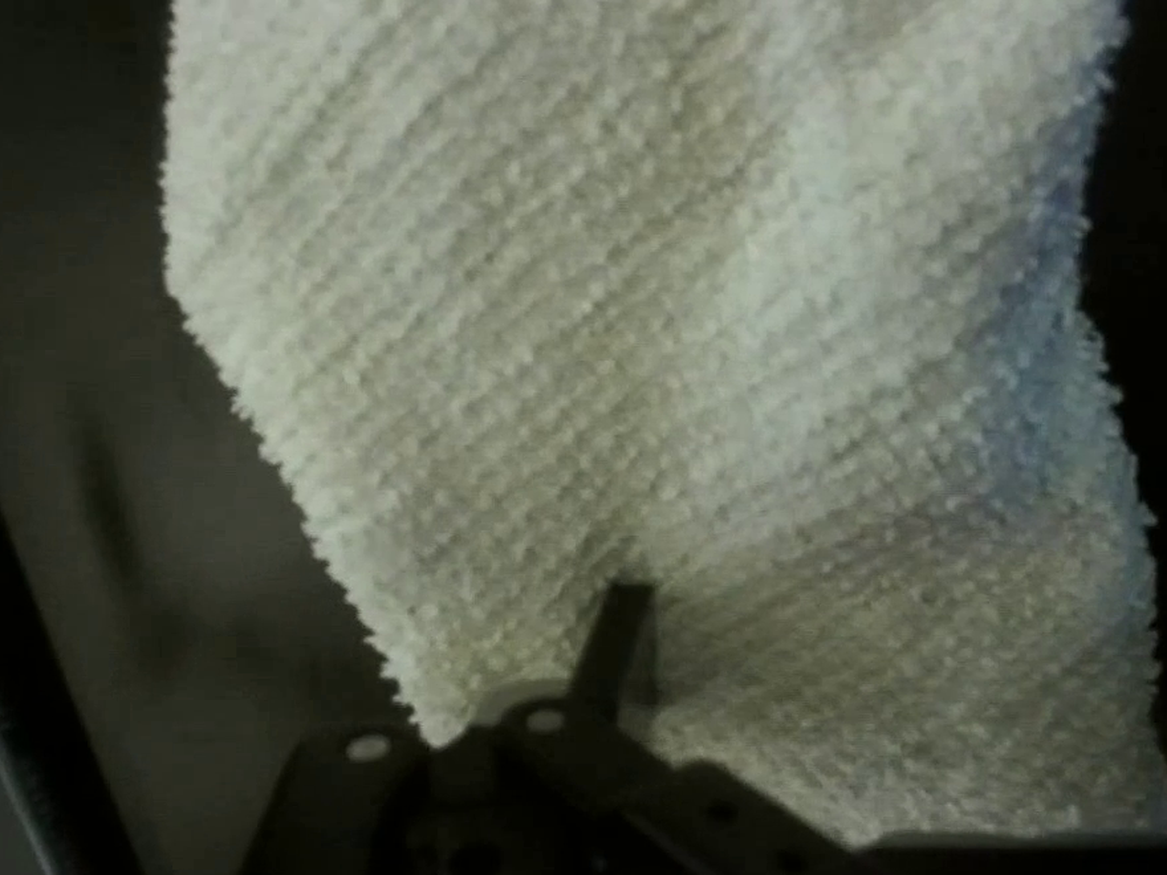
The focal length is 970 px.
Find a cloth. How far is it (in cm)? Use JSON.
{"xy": [684, 386], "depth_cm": 13.4}
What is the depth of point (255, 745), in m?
0.170
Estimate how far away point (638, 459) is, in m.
0.138
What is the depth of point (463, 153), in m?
0.122
